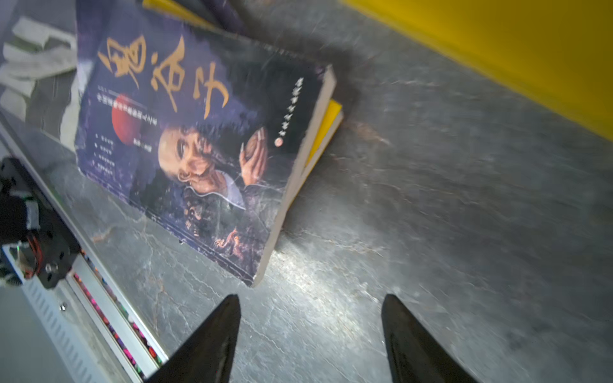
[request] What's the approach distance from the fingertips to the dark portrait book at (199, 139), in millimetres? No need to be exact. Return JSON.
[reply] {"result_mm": 98}
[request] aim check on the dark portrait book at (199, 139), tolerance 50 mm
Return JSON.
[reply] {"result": false}
